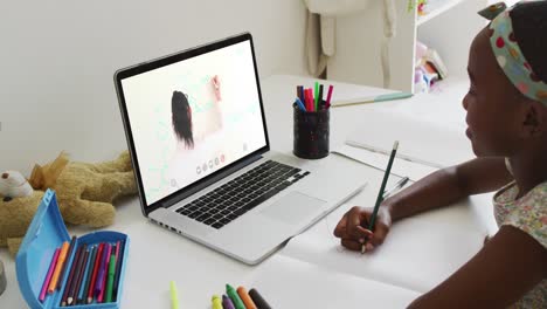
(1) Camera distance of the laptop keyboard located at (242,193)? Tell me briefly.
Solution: Maybe 1.43 m.
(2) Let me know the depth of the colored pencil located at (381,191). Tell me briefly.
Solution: 1.31 m from the camera.
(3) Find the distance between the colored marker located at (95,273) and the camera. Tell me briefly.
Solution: Somewhere near 1.22 m.
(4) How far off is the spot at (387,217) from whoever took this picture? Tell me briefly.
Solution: Estimated at 1.33 m.
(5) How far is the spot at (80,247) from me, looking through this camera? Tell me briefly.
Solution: Its depth is about 1.28 m.
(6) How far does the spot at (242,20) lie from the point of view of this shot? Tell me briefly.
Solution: It's 1.92 m away.
